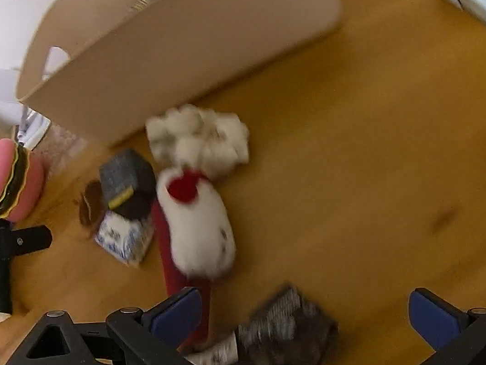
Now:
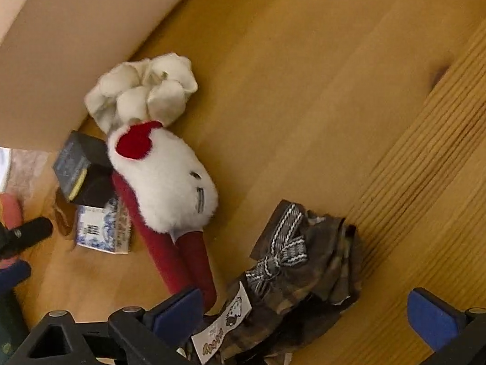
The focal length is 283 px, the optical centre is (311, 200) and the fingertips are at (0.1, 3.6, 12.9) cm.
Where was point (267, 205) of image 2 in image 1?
[273, 276]
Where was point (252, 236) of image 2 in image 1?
[254, 298]
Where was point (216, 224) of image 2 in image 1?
[227, 278]
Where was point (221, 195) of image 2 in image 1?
[239, 255]
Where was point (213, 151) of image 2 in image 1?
[243, 213]
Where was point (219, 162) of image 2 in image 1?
[250, 223]
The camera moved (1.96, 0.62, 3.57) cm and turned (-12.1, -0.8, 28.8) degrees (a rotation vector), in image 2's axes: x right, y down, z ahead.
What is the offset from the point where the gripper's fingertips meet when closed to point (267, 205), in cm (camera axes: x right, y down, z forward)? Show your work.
In image 1: (273, 276)
Lens distortion: small
Without the rotation = (273, 276) rotated by (12.1, 0.8, -28.8) degrees = (304, 224)
Parallax in x = 304 - 267 = 37 px
Pixels from centre = 304 - 311 = -7 px
Depth = (focal length * move right - pixels from centre * move ahead) / parallax = (283 * 1.96 - (-7) * 3.57) / 37 = (554.68 - (-24.99)) / 37 = 579.67 / 37 = 15.7 cm
Right of the camera = (x - centre x) * depth / focal length = (267 - 311) * 15.7 / 283 = -2.4 cm
Down from the camera = (y - centre y) * depth / focal length = (205 - 200) * 15.7 / 283 = 0.3 cm
Offset = (right, down, depth) - fingertips = (-2.4, 0.3, 15.7) - (0.1, 3.6, 12.9) = (-2.5, -3.3, 2.8) cm
If I closed now, would that point be between the fingertips? no
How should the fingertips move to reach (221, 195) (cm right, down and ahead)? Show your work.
In image 1: (239, 255)
Lens distortion: small
Without the rotation = (239, 255) rotated by (12.1, 0.8, -28.8) degrees = (265, 223)
Parallax in x = 265 - 221 = 44 px
Pixels from centre = 265 - 311 = -46 px
Depth = (focal length * move right - pixels from centre * move ahead) / parallax = (283 * 1.96 - (-46) * 3.57) / 44 = (554.68 - (-164.22)) / 44 = 718.9 / 44 = 16.3 cm
Right of the camera ≈ -5.4 cm
Down from the camera ≈ -0.3 cm
Offset = (right, down, depth) - fingertips = (-5.4, -0.3, 16.3) - (0.1, 3.6, 12.9) = (-5.5, -3.9, 3.4) cm
If I closed now, would that point be between the fingertips? no
